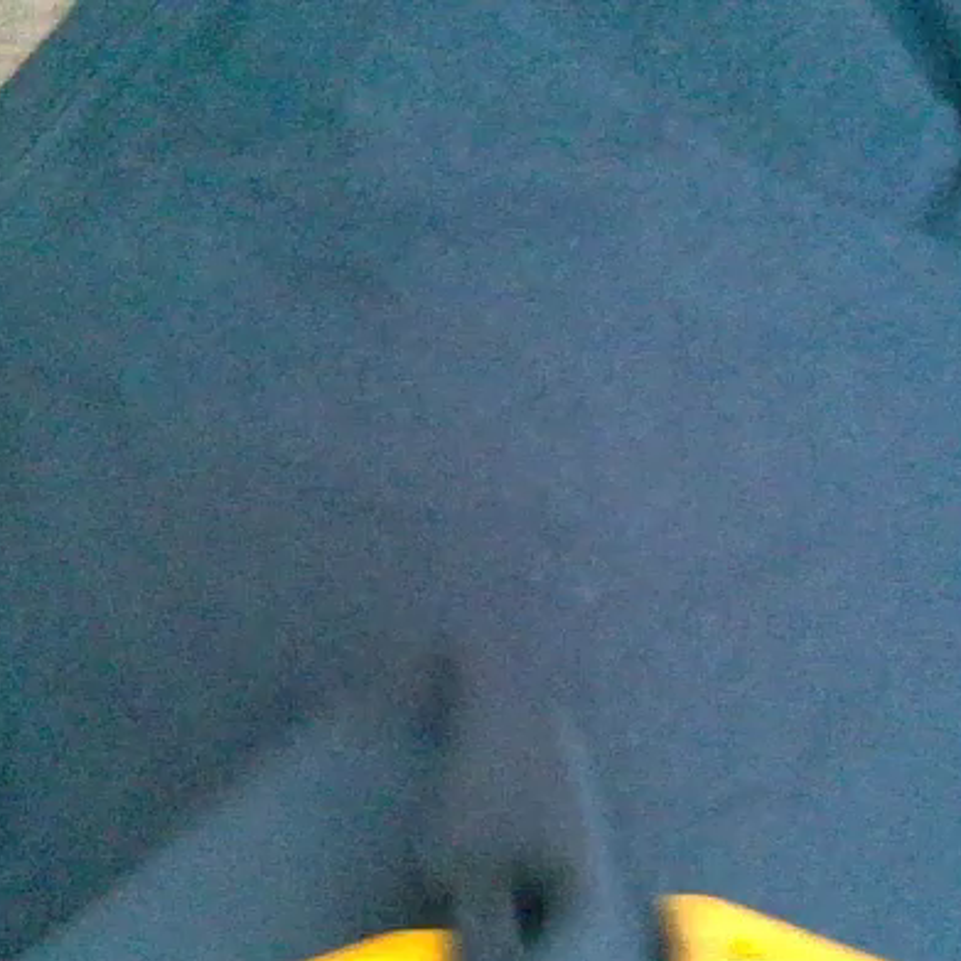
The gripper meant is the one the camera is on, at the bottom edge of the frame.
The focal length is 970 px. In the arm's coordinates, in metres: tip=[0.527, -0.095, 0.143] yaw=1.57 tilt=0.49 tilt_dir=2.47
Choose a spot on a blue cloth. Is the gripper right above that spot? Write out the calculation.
Blue cloth: pixel (723, 369)
Spot straight below the gripper: (380, 717)
Offset right in the image: about 0.081 m
Offset up in the image: about 0.076 m
Image right, in the arm's axes = (cos(yaw), sin(yaw)) = (cos(1.57), sin(1.57)) = (0.001, 1.000)
Image up, in the arm's axes = (-sin(yaw), cos(yaw)) = (-1.000, 0.001)
Move = offset right * image right + offset up * image up = 0.081 * (0.001, 1.000) + 0.076 * (-1.000, 0.001) = (-0.076, 0.081) m
New position = tip + move = (0.527, -0.095) + (-0.076, 0.081) = (0.451, -0.014) m
Length of the move = sqrt((-0.076)^2 + 0.081^2) = 0.111 m
Lined up (within 0.02 m)? 0.111 >= 0.02, so no
